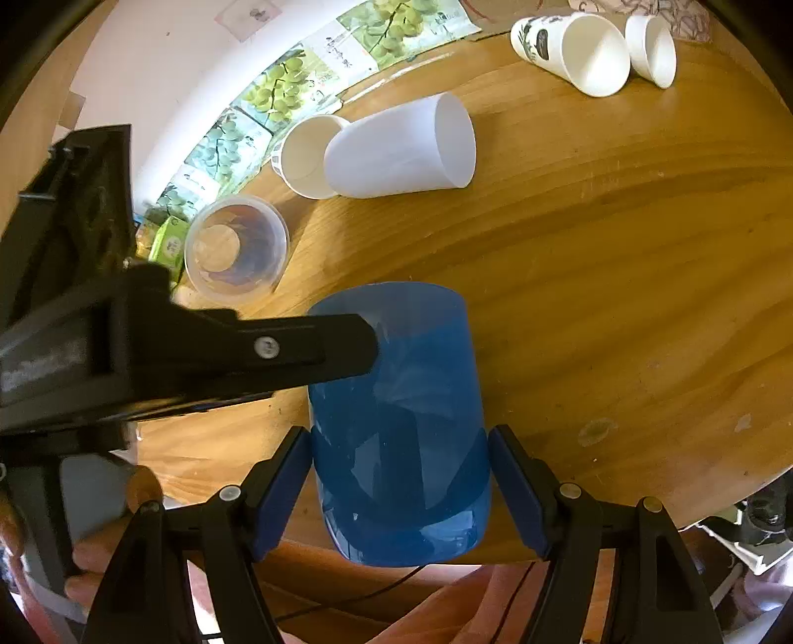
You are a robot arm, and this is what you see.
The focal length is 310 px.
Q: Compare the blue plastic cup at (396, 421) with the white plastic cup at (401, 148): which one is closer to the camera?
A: The blue plastic cup.
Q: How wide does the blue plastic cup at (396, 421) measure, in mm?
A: Around 61 millimeters across.
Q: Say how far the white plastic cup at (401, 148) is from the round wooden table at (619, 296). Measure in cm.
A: My estimate is 13.3 centimeters.
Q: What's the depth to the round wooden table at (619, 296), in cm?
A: 11.3 centimeters from the camera.
